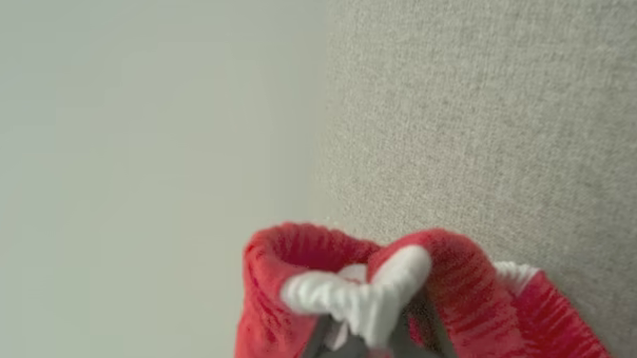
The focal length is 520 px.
Estimate depth: the surface at x=169, y=289.
A) 0.707 metres B) 0.407 metres

A

In this picture, how far from the camera is the surface at x=594, y=172?
A) 0.085 metres B) 0.039 metres C) 0.125 metres D) 0.058 metres

C

What depth would a depth sensor at the camera report for the surface at x=124, y=65?
A) 1.013 metres B) 1.667 metres C) 2.744 metres D) 0.616 metres

D

Need the camera-distance difference: the surface at x=66, y=260 minus the surface at x=626, y=194.
A) 0.919 metres B) 0.189 metres C) 0.543 metres D) 0.321 metres

C

